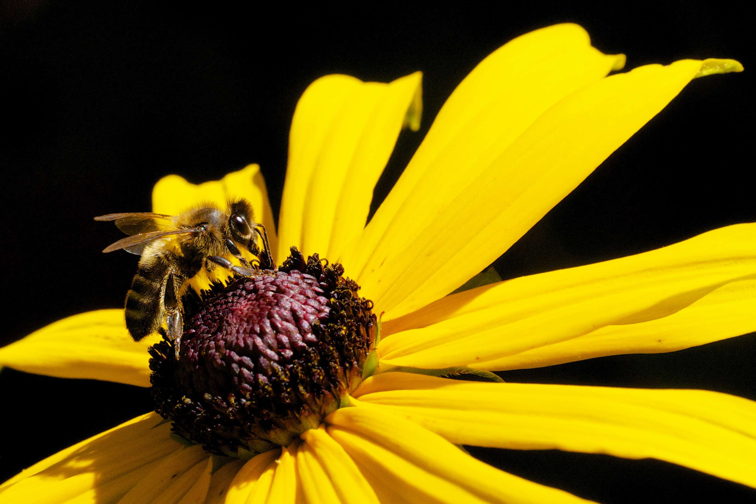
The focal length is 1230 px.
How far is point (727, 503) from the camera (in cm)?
12.2
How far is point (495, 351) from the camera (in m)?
0.083
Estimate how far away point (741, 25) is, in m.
0.126
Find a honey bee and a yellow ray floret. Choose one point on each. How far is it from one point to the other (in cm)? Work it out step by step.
Honey bee: at (185, 258), depth ≈ 10.4 cm
Yellow ray floret: at (650, 433), depth ≈ 7.2 cm
Offset across the image ≈ 3.6 cm
Depth offset = 10.4 - 7.2 = 3.2 cm
Straight-line distance = √(offset across the image² + depth offset²) = √(3.6² + 3.2²) = 4.8 cm
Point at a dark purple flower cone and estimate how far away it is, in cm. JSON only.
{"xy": [264, 358], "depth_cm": 8.7}
